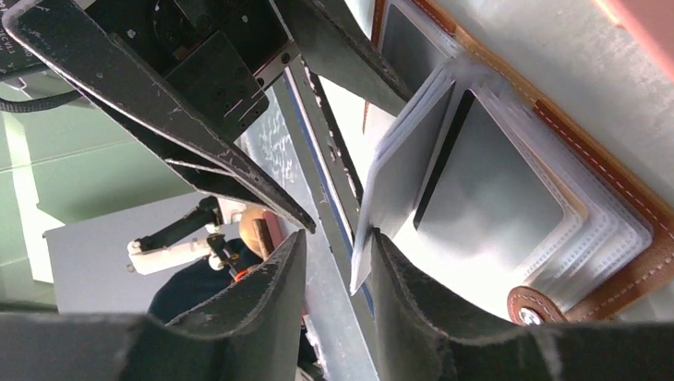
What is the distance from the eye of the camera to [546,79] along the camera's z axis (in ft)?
0.387

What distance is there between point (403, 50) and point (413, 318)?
137mm

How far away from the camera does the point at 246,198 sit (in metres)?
0.188

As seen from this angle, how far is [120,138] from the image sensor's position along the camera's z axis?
5.190ft

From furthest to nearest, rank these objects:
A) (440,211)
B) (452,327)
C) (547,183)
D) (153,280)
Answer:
(153,280) → (440,211) → (547,183) → (452,327)

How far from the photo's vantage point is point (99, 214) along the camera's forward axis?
6.617 ft

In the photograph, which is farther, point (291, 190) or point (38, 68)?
point (291, 190)

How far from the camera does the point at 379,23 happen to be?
0.635 ft

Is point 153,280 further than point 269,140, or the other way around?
point 153,280

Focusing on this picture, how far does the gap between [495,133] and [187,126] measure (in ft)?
0.357

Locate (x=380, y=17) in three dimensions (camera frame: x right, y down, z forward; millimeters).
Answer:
(21, -83, 191)

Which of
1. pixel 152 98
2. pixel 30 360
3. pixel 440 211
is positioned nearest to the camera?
pixel 30 360

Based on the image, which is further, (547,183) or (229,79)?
(229,79)

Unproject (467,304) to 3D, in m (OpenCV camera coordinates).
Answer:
(0.028, 0.024, 0.083)

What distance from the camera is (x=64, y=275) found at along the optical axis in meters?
1.860

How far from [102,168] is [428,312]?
1918 millimetres

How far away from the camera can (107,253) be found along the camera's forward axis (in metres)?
1.900

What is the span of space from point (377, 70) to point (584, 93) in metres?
0.080

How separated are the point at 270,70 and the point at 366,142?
8.0 centimetres

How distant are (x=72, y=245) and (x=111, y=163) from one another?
1.756ft

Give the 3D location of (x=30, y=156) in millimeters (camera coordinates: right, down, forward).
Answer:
(-1151, -128, 1494)

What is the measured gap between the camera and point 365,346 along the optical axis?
394 mm

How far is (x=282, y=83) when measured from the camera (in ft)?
1.369
